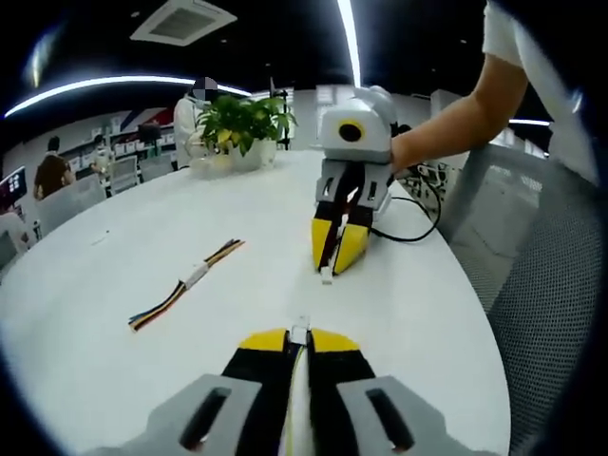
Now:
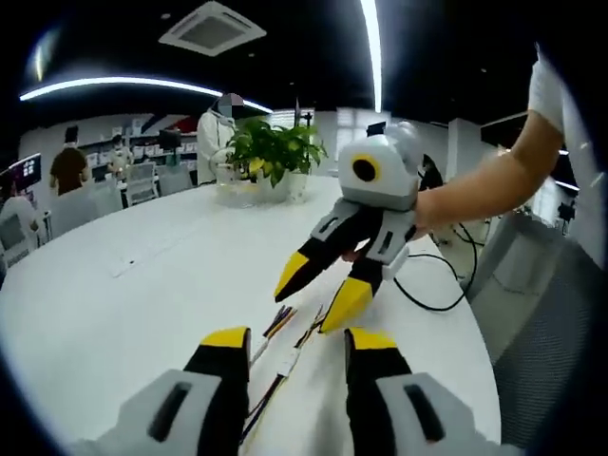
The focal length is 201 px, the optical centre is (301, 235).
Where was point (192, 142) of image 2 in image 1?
[172, 133]
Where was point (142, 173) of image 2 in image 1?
[125, 168]
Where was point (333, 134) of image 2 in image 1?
[314, 112]
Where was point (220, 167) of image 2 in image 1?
[194, 145]
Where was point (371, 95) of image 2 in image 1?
[350, 71]
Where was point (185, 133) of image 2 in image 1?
[164, 125]
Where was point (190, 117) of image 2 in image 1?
[167, 109]
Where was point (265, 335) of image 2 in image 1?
[209, 263]
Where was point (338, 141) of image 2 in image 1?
[319, 117]
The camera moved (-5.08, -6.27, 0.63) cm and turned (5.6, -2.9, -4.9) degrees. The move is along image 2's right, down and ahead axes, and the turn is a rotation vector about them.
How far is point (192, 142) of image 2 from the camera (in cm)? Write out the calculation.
In image 1: (172, 133)
Lens distortion: too large to triangulate
Depth by eye ≈ 481.3 cm
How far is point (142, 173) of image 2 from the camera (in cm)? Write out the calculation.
In image 1: (125, 168)
Lens distortion: too large to triangulate
Depth by eye ≈ 193.0 cm
